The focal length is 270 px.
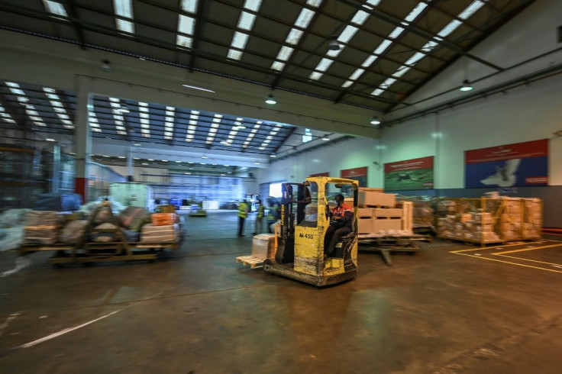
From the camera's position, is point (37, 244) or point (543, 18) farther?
point (543, 18)

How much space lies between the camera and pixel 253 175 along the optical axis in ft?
130

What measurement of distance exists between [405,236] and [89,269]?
845 cm

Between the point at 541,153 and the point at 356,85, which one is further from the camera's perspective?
the point at 356,85

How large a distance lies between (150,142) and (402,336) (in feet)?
89.5

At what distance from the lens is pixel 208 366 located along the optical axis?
2523 mm

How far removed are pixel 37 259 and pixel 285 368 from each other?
778cm

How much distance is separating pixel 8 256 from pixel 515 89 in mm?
19873

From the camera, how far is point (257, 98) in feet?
52.1

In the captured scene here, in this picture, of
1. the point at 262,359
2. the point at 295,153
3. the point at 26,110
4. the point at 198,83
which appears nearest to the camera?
the point at 262,359

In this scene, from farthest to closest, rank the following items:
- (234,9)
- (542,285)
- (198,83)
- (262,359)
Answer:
(198,83) > (234,9) > (542,285) > (262,359)

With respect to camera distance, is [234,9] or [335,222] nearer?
[335,222]

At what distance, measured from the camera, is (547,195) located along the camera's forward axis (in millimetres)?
11547

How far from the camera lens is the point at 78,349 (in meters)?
2.79

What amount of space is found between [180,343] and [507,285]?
231 inches

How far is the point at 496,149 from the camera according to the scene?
43.4 ft

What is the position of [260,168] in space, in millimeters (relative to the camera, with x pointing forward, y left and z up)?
(36094, 2757, 2456)

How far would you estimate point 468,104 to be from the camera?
14.5 m

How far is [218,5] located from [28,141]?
390 inches

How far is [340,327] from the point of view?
338 cm

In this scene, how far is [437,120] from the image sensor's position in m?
16.0

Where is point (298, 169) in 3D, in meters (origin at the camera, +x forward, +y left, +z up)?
(28.33, -1.77, 1.77)

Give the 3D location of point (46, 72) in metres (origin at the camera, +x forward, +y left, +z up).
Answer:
(12.03, 10.27, 5.03)
